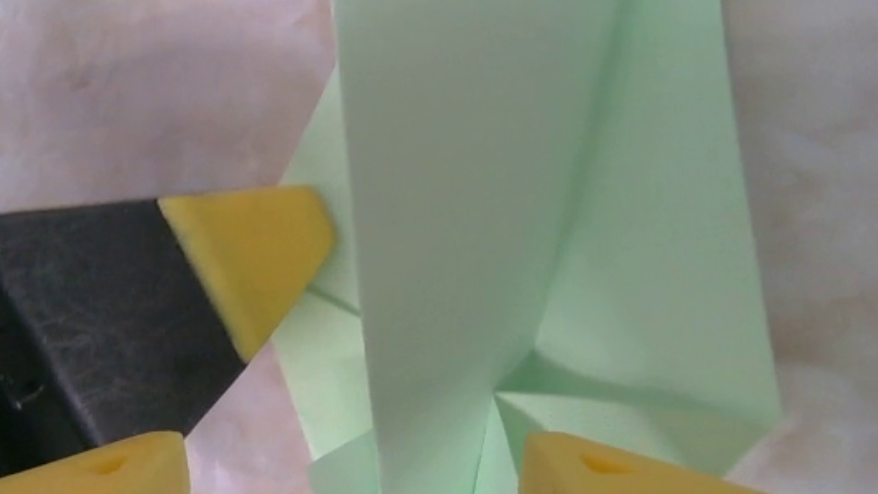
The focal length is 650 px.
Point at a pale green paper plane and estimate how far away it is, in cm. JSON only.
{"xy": [521, 152], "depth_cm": 13.3}
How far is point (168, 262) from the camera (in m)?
0.113
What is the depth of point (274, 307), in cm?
12.7
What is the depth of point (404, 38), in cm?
14.4
